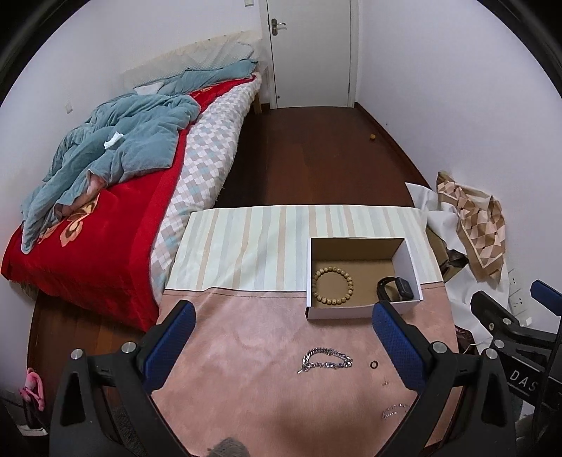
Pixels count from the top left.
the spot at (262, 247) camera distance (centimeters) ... 42.4
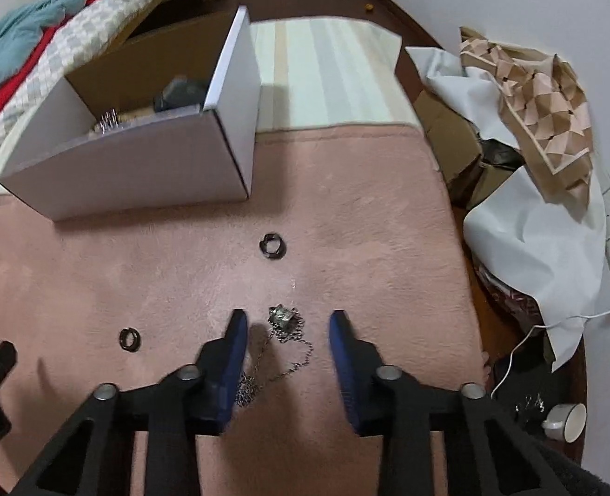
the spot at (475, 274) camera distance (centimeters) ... 57.2
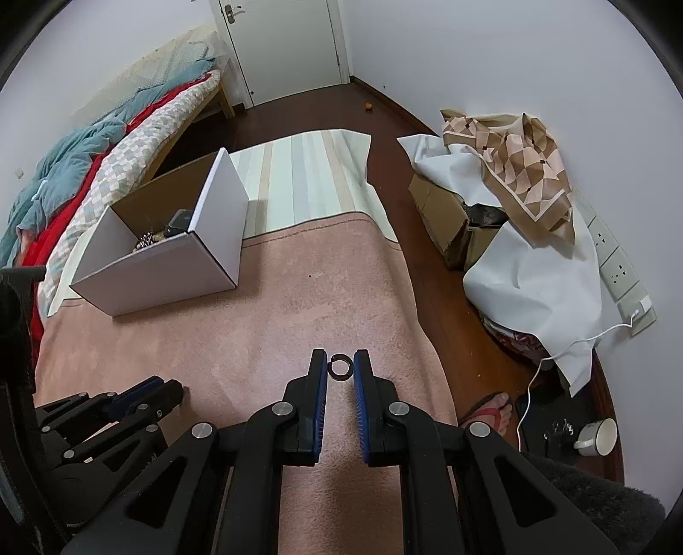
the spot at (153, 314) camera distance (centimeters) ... 20.7
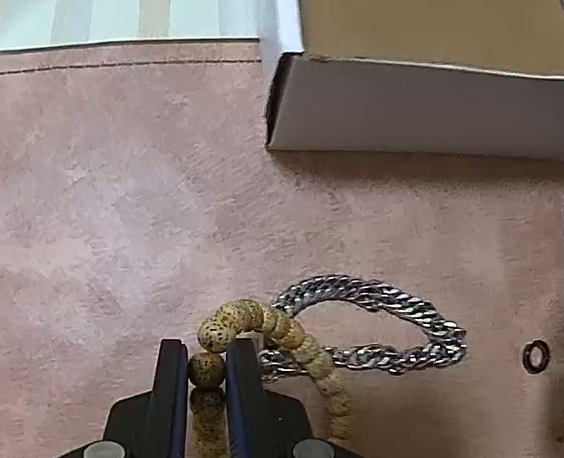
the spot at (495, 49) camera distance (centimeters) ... 22.4
